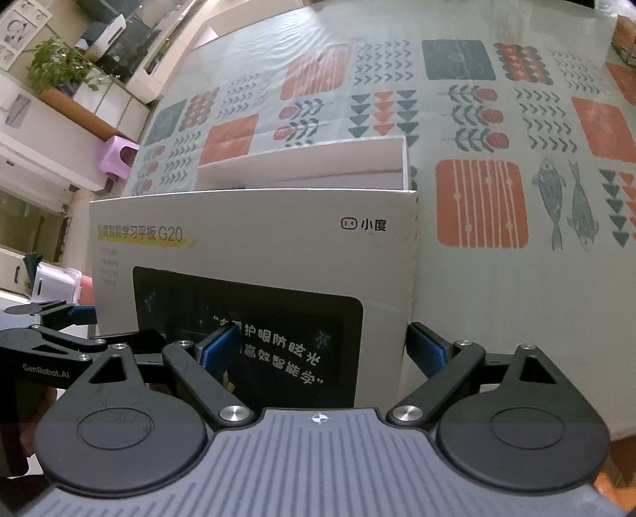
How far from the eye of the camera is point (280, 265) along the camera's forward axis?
125 mm

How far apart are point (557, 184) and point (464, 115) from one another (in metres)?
0.144

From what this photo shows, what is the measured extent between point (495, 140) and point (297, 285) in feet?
1.023

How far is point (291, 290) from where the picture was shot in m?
0.125

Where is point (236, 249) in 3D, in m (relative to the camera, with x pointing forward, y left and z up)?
(0.131, 0.039, 0.003)

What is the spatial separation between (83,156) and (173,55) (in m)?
1.262

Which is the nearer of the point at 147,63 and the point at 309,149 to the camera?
the point at 309,149

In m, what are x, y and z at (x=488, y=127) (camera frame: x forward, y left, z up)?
(0.296, -0.204, 0.157)

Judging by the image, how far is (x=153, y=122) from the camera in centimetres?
56.5

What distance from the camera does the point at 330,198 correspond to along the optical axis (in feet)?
0.370

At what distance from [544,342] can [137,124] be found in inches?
112.71

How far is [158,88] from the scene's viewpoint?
6.631 ft

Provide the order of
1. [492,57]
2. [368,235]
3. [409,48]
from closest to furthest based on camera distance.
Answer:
1. [368,235]
2. [492,57]
3. [409,48]

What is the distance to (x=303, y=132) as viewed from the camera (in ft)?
1.270

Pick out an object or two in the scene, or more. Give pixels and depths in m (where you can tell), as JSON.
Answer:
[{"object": "potted plant", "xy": [60, 68]}, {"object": "patterned tablecloth", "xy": [481, 203], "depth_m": 0.281}, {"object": "purple stool", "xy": [119, 157], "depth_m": 1.852}, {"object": "white box tray", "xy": [318, 171], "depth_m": 0.324}]

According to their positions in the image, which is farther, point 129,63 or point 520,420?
point 129,63

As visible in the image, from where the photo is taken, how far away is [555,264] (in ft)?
0.774

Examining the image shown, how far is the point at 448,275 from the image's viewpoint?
0.277 metres
